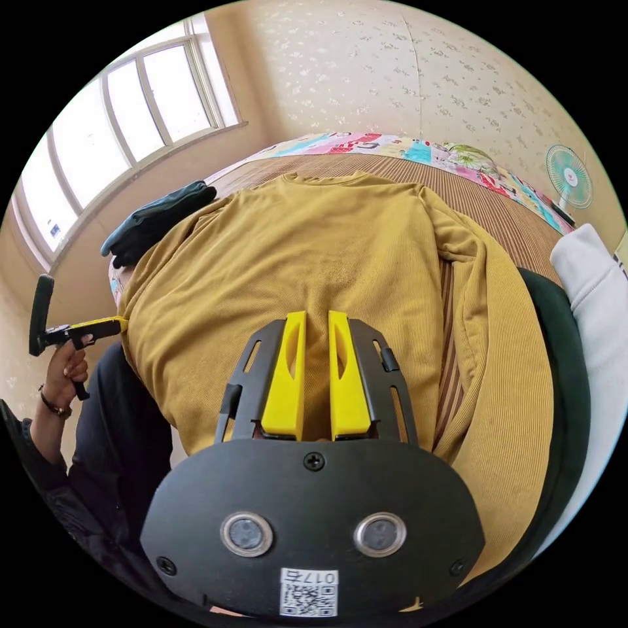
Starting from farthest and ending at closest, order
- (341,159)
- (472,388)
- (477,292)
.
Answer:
(341,159) → (477,292) → (472,388)

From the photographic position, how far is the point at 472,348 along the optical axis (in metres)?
0.11

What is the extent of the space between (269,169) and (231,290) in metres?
0.60

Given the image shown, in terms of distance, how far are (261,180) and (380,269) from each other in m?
0.51

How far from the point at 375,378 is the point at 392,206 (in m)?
0.24

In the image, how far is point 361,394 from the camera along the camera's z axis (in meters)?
0.07

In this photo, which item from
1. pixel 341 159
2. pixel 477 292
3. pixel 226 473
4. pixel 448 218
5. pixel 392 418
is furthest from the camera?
pixel 341 159

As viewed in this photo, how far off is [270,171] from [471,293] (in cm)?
66.6

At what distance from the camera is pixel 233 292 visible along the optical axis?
171mm

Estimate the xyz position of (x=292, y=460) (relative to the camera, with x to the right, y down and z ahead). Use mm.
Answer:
(-6, 41, 44)

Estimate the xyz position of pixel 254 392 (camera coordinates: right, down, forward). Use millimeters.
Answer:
(-25, 30, 71)

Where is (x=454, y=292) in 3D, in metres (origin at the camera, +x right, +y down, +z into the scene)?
(0.144, -0.028, 0.154)

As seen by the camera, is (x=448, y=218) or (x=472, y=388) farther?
(x=448, y=218)

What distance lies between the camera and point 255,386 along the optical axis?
0.07m

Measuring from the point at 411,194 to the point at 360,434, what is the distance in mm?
320

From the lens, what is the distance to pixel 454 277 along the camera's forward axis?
0.16 meters

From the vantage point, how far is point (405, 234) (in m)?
0.18

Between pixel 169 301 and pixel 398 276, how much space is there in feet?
0.85

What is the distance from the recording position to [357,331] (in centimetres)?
10.2

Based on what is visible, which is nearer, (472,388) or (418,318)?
(472,388)

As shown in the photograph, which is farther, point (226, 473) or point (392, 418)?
point (392, 418)

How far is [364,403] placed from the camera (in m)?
0.07

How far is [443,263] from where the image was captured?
185mm
